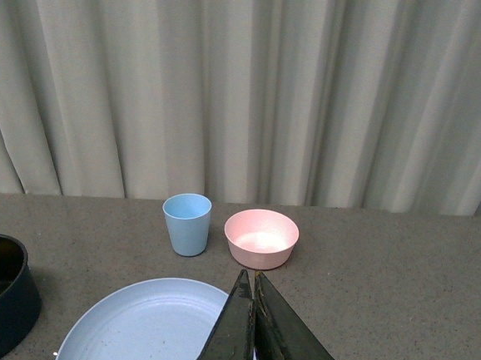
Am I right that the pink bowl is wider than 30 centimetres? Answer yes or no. No
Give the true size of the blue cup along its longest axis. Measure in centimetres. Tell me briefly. It's about 10.4 centimetres long.
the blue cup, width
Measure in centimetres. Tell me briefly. 6.6 centimetres
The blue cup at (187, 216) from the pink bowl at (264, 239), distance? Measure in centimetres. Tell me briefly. Roughly 14.2 centimetres.
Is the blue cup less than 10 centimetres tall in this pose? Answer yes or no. Yes
